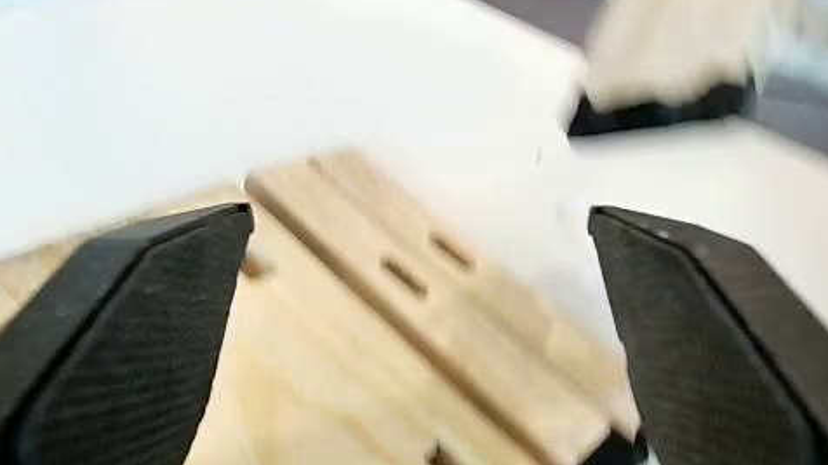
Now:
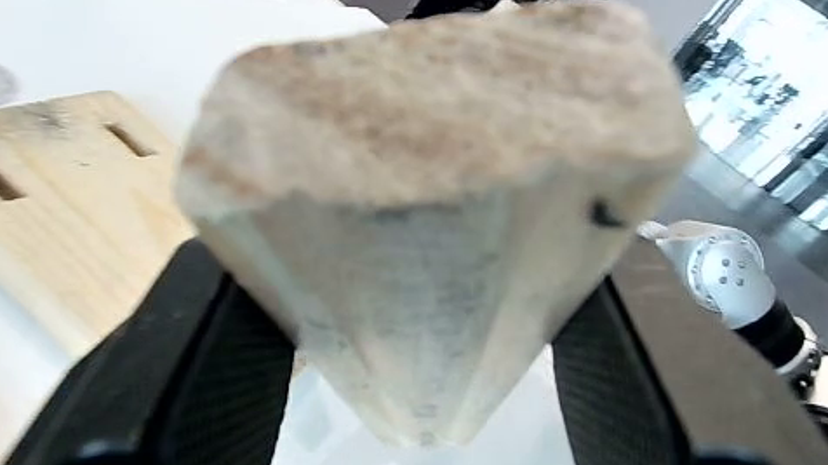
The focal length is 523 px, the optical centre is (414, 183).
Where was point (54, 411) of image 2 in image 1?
on the gripper
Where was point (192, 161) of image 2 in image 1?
moved
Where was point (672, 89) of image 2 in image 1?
moved
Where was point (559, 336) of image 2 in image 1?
on the gripper
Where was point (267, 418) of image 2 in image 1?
on the gripper
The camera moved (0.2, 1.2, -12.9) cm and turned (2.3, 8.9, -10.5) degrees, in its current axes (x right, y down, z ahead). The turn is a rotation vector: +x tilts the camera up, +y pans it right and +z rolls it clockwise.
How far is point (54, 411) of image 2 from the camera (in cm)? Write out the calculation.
Same point in image 1: it moves with the camera, so can't triangulate
Estimated depth ≈ 5.3 cm
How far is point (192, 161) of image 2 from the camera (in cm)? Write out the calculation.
Same point in image 1: it moved, so can't triangulate
Estimated depth ≈ 5.6 cm
